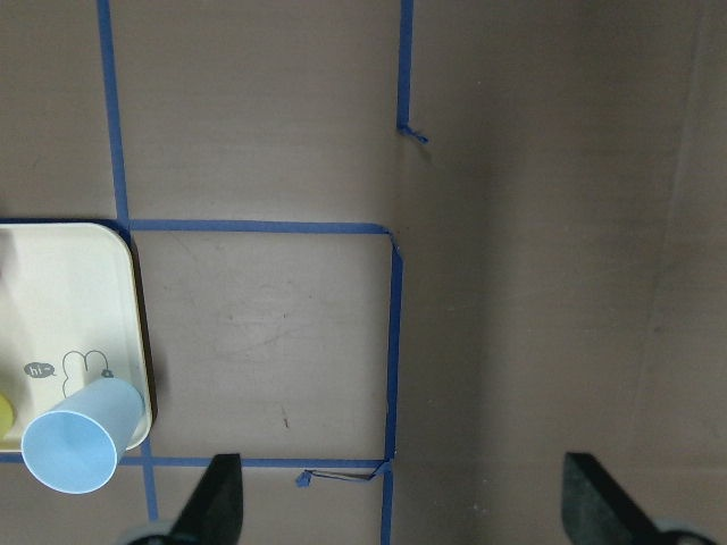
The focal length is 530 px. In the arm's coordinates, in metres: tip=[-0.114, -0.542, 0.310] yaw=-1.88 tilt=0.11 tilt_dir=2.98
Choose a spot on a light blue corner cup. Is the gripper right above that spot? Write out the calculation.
Light blue corner cup: at (74, 445)
Where the gripper would land: (376, 261)
Error right in the picture ≈ -0.276 m
Error up in the picture ≈ -0.153 m
Picture right, in the arm's axes = (cos(yaw), sin(yaw)) = (cos(-1.88), sin(-1.88)) = (-0.304, -0.953)
Picture up, in the arm's axes = (-sin(yaw), cos(yaw)) = (0.953, -0.304)
Move = error right × picture right + error up × picture up = -0.276 × (-0.304, -0.953) + (-0.153) × (0.953, -0.304) = (-0.062, 0.310) m
New position = tip + move = (-0.114, -0.542) + (-0.062, 0.310) = (-0.176, -0.232) m
Distance to move = √((-0.062)² + 0.310²) = 0.316 m
Lined up (within 0.02 m)? 0.316 ≥ 0.02, so no
